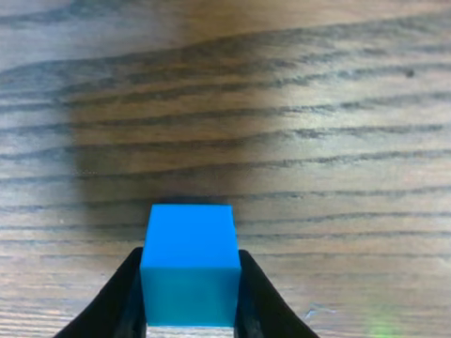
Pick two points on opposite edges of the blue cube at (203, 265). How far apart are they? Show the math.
True size ~ 2.5 cm
Opposite edges: (141, 265), (240, 265)
Apparent size = 240 - 141 = 99 px
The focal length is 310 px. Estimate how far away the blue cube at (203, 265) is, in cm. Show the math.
Depth = focal length * true size / apparent size = 310 * 2.5 / 99 = 7.8 cm
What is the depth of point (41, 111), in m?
0.085
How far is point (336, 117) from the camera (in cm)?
8.2
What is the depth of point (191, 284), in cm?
7.8
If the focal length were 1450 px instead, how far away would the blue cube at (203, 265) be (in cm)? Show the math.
Depth = focal length * true size / apparent size = 1450 * 2.5 / 99 = 36.6 cm
